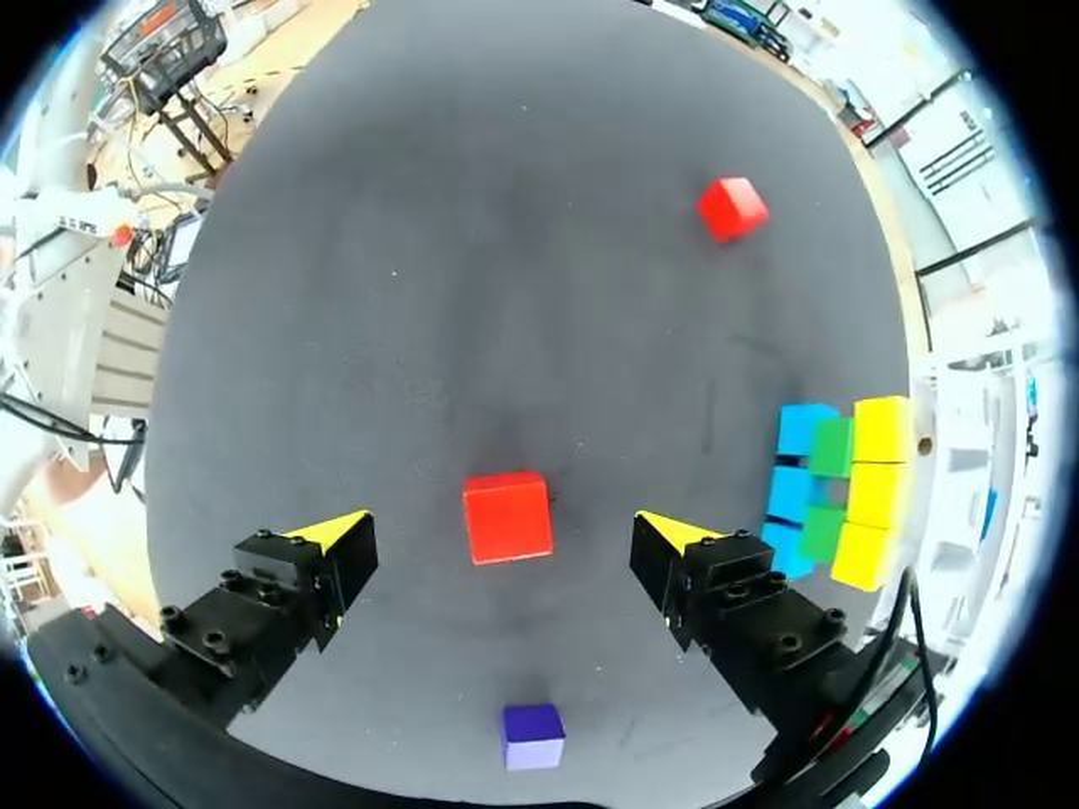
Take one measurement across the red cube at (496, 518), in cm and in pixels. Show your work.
Physical size ≈ 3.1 cm
Edge pixels: (466, 522), (550, 512)
Apparent size = √((550 - 466)² + (522 - 512)²) = 85 px
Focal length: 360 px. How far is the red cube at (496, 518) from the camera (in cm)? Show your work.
Depth = focal length · physical size / apparent size = 360 · 3.1 / 85 = 13.1 cm
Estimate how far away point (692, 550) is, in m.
0.073
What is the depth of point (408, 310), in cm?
15.8
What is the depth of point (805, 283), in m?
0.190
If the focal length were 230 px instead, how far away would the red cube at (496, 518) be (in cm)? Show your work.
Depth = focal length · physical size / apparent size = 230 · 3.1 / 85 = 8.4 cm
